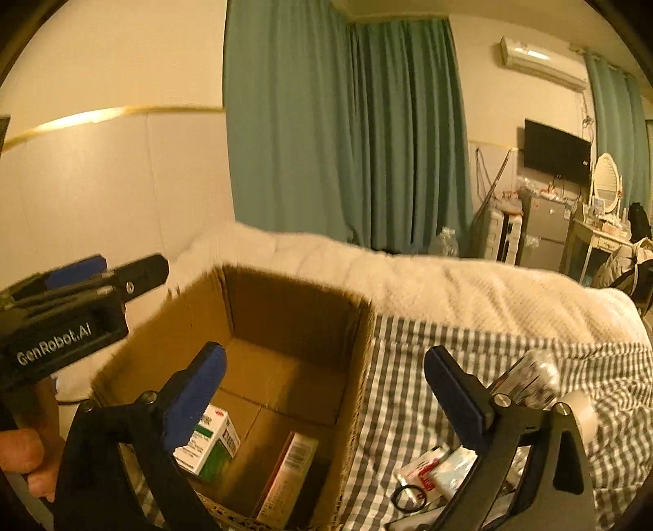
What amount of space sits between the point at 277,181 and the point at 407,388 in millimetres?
1088

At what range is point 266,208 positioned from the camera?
44.00 inches

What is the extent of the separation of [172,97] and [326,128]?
41.63 inches

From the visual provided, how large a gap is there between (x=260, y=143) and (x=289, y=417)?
1043 millimetres

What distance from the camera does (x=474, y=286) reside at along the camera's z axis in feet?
1.408

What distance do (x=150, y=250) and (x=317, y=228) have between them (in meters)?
1.085

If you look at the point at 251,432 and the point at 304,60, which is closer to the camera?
the point at 251,432

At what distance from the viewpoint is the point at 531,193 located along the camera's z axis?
51.62 inches

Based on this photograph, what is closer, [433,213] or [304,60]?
[304,60]

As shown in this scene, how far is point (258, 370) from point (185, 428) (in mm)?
300

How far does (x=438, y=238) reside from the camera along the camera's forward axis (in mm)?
1634

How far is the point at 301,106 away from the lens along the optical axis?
3.815 ft

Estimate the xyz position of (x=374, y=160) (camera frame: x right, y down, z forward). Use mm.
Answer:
(433, -1021, 2077)

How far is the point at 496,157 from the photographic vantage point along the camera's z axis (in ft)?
5.104

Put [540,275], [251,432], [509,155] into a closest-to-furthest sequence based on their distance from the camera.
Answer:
[251,432]
[540,275]
[509,155]

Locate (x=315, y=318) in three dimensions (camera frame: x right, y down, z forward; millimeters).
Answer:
(-14, 58, 326)

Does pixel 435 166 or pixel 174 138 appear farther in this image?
pixel 435 166

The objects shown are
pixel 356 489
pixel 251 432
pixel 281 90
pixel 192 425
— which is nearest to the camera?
pixel 192 425

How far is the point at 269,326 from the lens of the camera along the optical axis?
35.8 cm

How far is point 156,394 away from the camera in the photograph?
0.066m

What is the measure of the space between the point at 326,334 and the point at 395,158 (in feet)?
6.819

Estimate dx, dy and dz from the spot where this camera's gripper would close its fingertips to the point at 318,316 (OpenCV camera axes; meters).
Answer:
(-0.011, 0.018, 0.194)

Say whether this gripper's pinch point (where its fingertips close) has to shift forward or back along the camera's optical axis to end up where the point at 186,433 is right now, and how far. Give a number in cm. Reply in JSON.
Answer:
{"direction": "back", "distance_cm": 6.3}

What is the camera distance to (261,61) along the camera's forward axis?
81.4 centimetres

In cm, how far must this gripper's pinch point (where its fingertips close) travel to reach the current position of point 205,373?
6.5

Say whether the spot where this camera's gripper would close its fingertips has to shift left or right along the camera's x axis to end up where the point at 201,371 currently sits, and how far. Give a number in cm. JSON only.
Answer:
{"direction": "left", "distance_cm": 5.0}

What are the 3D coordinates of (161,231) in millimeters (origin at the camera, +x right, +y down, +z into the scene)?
(-482, -125, 619)
